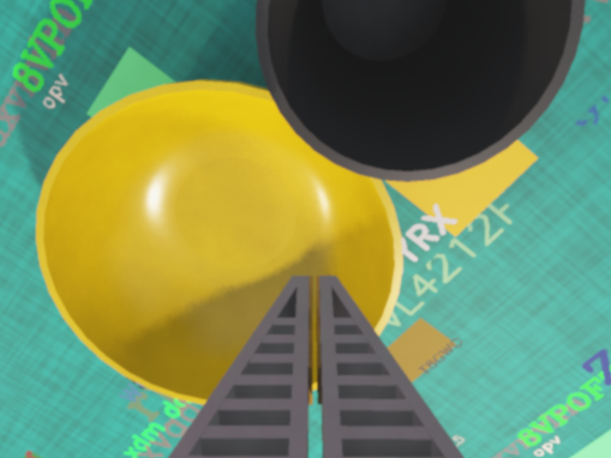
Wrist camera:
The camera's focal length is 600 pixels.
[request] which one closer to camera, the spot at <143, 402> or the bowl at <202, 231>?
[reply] The bowl at <202, 231> is closer.
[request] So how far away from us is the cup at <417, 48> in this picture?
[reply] 23.9 cm, roughly.
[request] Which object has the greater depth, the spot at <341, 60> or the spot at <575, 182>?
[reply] The spot at <575, 182> is farther.
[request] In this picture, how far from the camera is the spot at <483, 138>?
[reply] Maybe 16.0 cm.
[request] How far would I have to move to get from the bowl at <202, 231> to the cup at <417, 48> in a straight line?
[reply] Roughly 12.4 cm in a straight line.
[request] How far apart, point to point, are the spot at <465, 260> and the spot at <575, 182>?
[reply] Estimated: 5.9 cm.
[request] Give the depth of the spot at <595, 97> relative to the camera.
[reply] Somewhere near 24.9 cm.
